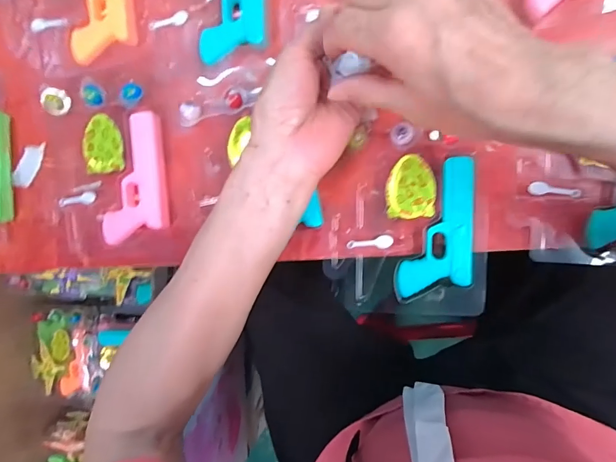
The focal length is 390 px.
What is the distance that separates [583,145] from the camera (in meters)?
0.197

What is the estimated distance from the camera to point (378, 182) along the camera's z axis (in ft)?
1.168

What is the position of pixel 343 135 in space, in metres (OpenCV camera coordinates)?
(0.025, -0.065, 0.276)

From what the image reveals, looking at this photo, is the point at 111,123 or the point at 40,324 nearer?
the point at 111,123

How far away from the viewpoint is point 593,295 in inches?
16.27

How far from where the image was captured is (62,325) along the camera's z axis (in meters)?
0.708

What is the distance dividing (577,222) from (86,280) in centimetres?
71.4

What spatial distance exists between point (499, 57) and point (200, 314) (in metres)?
0.242

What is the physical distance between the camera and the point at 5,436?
65.8cm

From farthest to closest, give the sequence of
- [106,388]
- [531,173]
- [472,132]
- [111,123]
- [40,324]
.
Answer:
[40,324]
[111,123]
[531,173]
[106,388]
[472,132]

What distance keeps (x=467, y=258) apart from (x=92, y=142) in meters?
0.360

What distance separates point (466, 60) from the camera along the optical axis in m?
0.199

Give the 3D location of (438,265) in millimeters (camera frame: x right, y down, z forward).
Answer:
(111, 30, 326)

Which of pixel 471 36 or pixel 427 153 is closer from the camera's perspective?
pixel 471 36

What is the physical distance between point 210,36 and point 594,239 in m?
0.373

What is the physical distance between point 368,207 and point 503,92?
0.170 meters

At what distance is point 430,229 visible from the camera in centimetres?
32.9

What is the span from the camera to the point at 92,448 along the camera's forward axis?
281mm

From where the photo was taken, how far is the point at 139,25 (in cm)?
39.3

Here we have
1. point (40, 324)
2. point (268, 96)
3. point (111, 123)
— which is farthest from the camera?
point (40, 324)

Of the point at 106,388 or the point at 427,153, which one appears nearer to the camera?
the point at 106,388

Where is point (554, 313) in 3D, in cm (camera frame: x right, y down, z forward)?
(28.6, 9.6, 43.9)

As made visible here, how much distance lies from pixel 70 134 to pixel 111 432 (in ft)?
0.950
